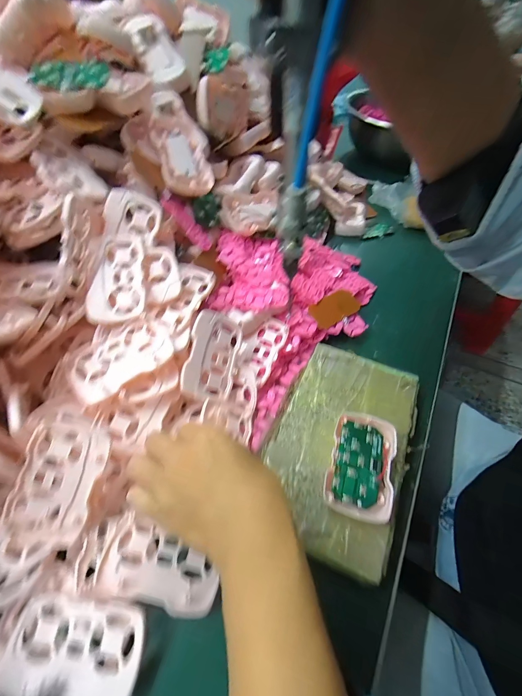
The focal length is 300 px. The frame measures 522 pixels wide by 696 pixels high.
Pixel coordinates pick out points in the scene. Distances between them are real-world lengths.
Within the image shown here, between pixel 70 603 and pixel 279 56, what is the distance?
13.22 inches

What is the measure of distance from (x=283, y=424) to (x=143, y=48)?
477 millimetres

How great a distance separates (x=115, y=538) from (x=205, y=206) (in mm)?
379

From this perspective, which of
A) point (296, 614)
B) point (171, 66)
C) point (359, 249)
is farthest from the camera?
point (359, 249)

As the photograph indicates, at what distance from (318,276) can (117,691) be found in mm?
434

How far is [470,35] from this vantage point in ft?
0.514

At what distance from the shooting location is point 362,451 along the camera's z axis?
0.841ft

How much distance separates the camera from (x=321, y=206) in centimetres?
54.8

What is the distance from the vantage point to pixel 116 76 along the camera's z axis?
0.353m

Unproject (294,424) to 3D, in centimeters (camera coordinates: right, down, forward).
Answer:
(3.4, 7.7, 29.3)

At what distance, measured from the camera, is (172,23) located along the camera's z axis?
0.395 meters

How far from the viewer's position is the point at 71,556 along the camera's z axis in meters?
0.236

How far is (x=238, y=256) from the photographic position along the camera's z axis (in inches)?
15.55

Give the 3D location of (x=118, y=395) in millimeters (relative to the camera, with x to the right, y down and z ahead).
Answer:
(-123, 42, 263)

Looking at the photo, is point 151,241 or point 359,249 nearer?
point 151,241

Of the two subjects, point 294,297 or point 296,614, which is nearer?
point 296,614

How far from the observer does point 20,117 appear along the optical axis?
0.939 ft

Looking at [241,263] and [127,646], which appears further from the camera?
[241,263]

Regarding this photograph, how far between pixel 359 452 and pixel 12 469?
0.279 meters

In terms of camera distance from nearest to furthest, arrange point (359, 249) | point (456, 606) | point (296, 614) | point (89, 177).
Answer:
1. point (296, 614)
2. point (456, 606)
3. point (89, 177)
4. point (359, 249)

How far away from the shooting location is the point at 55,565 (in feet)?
0.742

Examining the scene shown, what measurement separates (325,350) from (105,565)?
0.284 metres

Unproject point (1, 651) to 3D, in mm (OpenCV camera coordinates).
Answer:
(-179, 210, 204)
